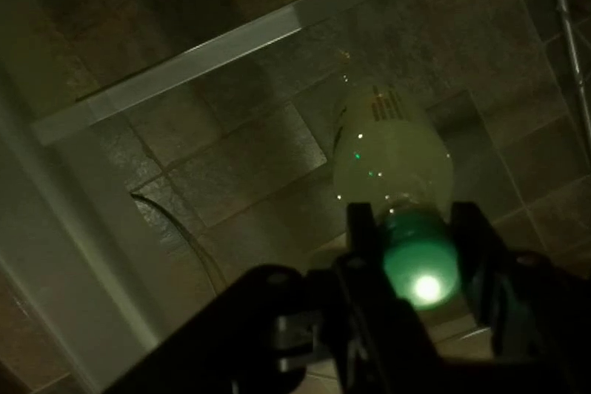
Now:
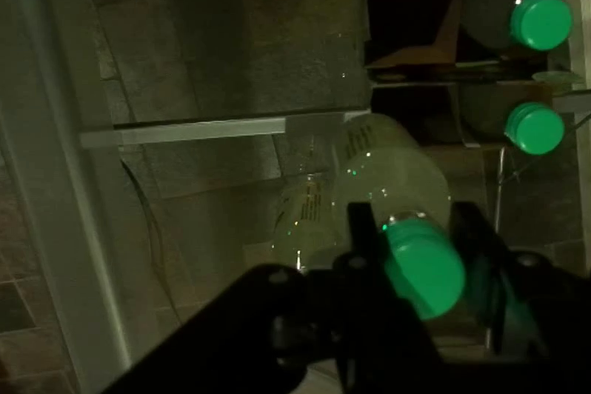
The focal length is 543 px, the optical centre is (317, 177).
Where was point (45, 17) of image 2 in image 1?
out of view
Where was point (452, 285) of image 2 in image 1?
moved
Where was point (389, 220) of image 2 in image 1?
moved
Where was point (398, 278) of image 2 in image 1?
moved
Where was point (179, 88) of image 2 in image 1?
[186, 100]
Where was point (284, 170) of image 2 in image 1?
[329, 153]
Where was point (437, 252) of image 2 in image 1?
moved
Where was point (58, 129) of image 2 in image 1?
out of view
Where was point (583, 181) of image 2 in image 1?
out of view
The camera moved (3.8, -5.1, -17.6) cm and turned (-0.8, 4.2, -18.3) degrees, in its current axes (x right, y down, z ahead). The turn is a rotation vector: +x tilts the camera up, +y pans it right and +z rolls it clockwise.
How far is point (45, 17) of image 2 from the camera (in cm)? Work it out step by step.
Same point in image 1: out of view, so can't triangulate
Depth ≈ 44.2 cm
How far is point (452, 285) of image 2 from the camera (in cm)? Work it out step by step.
Same point in image 1: it moved, so can't triangulate
Depth ≈ 14.6 cm
